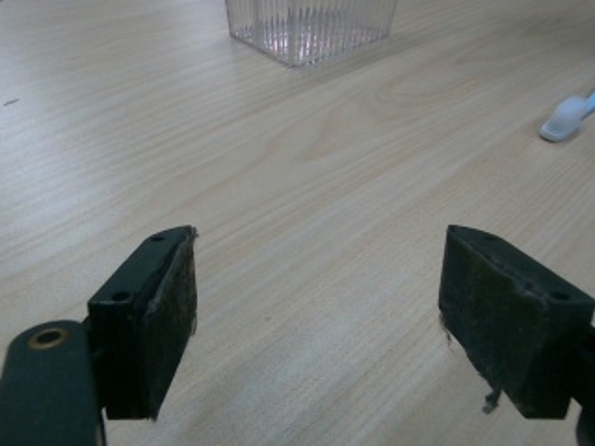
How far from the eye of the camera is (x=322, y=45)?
0.267m

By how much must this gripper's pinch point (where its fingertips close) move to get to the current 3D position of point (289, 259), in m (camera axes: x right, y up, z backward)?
(-0.010, -0.006, -0.041)

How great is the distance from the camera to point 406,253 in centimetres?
15.9

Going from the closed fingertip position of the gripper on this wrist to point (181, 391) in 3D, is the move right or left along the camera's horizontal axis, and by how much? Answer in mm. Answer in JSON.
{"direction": "left", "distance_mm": 41}

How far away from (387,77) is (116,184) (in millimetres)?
181

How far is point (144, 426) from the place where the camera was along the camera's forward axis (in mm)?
109

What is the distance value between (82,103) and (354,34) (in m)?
0.182

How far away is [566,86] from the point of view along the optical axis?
0.263 metres

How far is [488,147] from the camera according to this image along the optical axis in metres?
0.211

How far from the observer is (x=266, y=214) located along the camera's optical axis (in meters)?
0.171

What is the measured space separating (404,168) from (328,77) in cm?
9.9

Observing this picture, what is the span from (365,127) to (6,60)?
24.6cm

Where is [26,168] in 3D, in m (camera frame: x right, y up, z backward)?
(-0.128, 0.026, -0.187)

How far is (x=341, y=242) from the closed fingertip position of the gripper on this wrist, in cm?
4.9

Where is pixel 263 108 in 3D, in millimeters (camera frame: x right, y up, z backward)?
(-20, 66, -232)

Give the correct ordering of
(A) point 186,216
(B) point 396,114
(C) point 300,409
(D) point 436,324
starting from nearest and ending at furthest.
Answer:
(C) point 300,409 < (D) point 436,324 < (A) point 186,216 < (B) point 396,114

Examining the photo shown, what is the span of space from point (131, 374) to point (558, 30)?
0.400 m

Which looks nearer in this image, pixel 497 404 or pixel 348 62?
pixel 497 404

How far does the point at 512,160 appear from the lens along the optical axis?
204 millimetres

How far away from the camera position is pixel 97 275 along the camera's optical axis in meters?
0.145

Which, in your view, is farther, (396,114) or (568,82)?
(568,82)

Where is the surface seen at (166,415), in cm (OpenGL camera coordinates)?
(-3.7, -5.5, -11.3)

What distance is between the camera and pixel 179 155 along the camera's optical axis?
0.198 meters

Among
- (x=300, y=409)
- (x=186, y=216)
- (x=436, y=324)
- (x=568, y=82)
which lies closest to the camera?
(x=300, y=409)

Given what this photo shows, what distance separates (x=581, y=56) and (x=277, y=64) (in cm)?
22.1

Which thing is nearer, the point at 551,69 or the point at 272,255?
the point at 272,255

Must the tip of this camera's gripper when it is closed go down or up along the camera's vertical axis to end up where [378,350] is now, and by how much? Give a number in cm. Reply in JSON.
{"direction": "down", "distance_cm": 3.3}
